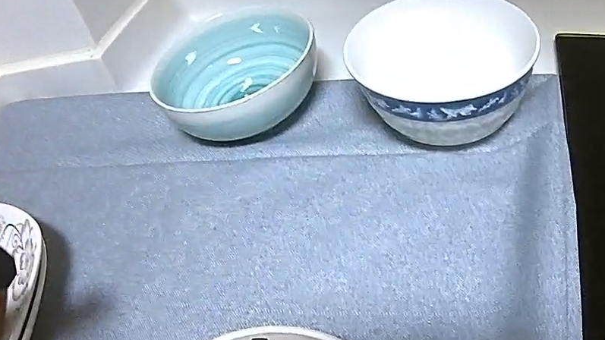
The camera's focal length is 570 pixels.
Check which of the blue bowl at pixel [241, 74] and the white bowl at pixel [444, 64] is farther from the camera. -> The blue bowl.
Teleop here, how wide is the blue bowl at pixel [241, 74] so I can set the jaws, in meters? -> 0.12m.
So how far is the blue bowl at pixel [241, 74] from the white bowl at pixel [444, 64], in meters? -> 0.16m.
